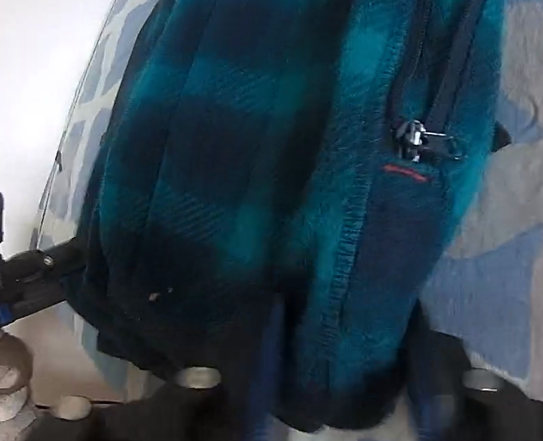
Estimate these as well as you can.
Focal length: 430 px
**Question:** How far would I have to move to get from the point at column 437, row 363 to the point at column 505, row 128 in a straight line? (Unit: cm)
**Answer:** 7.3cm.

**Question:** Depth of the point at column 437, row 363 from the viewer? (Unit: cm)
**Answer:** 8.1cm.

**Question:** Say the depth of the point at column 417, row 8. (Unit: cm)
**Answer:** 10.3cm.

